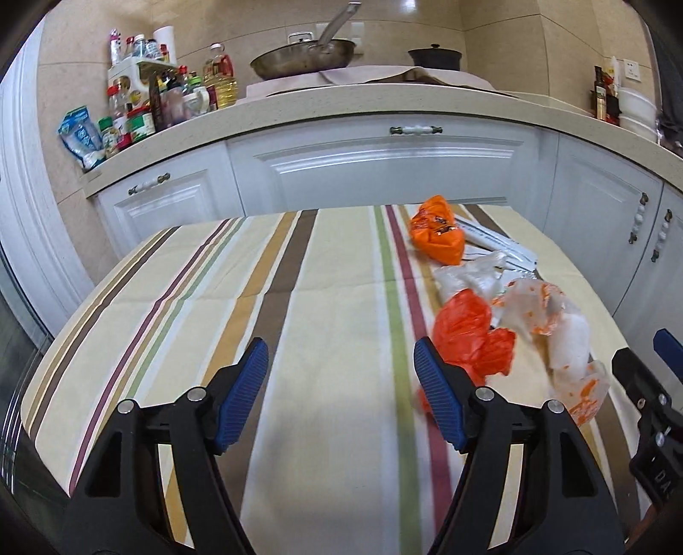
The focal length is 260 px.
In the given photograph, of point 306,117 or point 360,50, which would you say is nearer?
point 306,117

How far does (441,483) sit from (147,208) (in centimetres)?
70.2

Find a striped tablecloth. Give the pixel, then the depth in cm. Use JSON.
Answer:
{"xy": [325, 273], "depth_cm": 29.8}

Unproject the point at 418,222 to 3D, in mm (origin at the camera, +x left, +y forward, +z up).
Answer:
(-93, 308, 65)

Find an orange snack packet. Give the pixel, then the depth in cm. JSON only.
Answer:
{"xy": [436, 231], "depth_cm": 28.4}

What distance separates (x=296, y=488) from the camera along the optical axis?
4.80 inches

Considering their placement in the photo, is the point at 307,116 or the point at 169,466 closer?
the point at 169,466

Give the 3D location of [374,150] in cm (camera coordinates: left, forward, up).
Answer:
(-6.7, 51.3, 26.5)

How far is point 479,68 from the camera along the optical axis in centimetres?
75.1

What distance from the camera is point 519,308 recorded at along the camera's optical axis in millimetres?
185

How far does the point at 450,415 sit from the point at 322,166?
53.1 centimetres

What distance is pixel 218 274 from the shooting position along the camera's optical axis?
32.4 centimetres

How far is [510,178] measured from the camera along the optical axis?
0.584m

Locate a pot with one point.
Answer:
[436, 56]

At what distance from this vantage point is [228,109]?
397 mm

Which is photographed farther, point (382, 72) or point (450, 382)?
point (382, 72)

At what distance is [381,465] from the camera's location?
131 millimetres

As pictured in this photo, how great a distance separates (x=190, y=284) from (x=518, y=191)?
81.5cm

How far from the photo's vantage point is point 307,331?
0.231m

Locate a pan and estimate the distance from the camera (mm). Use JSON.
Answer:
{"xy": [303, 56], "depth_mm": 498}

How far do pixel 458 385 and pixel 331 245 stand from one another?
0.284 meters

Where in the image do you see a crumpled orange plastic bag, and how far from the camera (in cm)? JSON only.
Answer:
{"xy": [470, 333], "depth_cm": 15.4}
